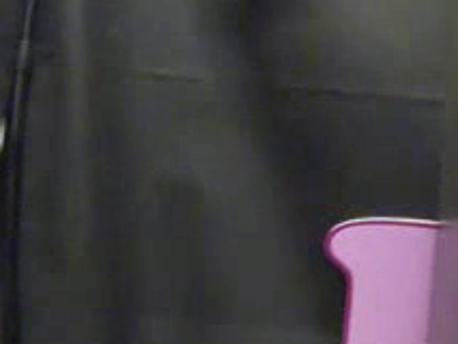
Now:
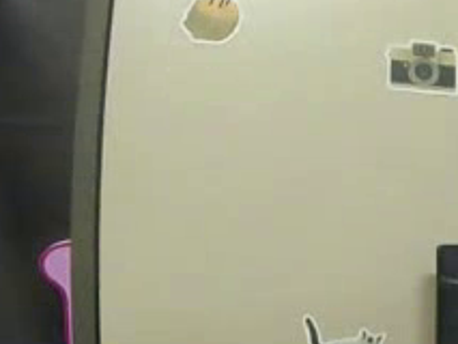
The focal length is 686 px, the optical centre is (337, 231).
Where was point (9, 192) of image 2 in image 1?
[292, 162]
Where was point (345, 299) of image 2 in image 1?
out of view
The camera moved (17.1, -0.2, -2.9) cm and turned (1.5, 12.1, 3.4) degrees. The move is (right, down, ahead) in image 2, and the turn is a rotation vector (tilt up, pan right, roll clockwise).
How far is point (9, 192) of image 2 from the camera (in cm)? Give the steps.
Same point in image 1: (292, 162)
Lens distortion: too large to triangulate
Depth: about 68.3 cm
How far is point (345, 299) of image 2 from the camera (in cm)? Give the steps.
Same point in image 1: out of view, so can't triangulate
Depth: about 41.0 cm
